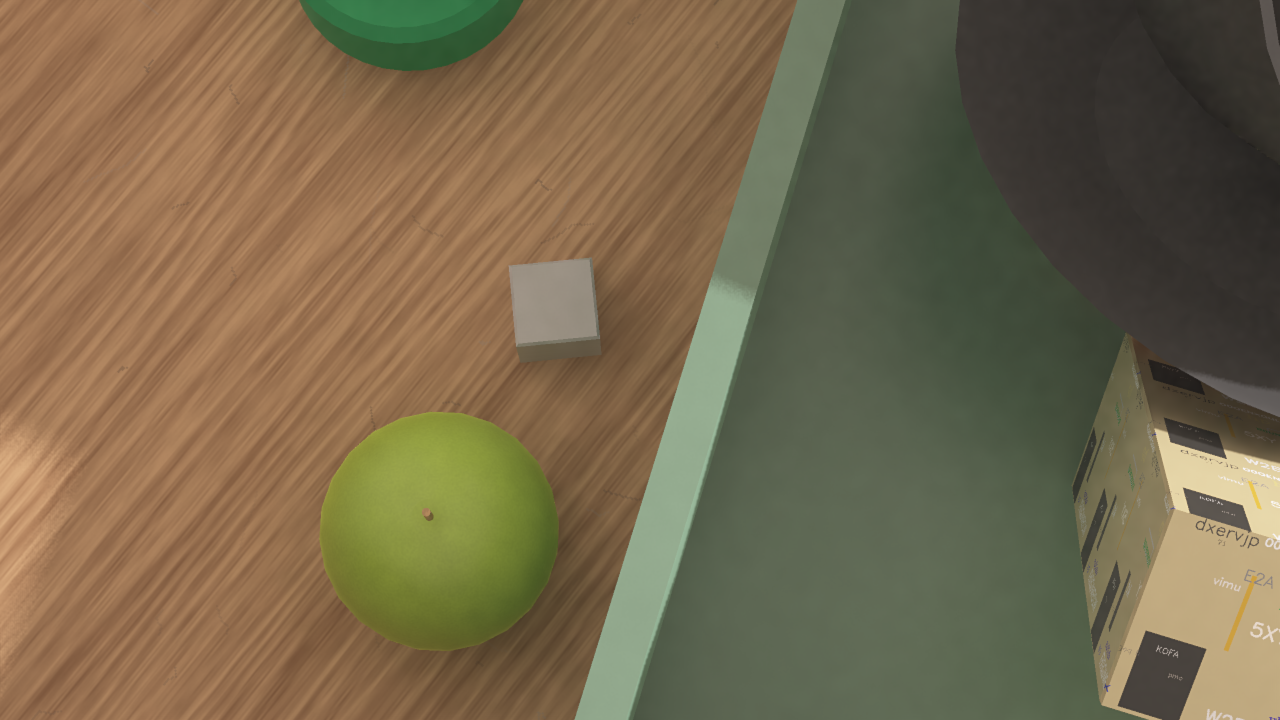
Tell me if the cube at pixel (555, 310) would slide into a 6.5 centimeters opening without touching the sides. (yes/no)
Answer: yes
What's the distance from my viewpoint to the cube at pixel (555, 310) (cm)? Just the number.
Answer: 69.1
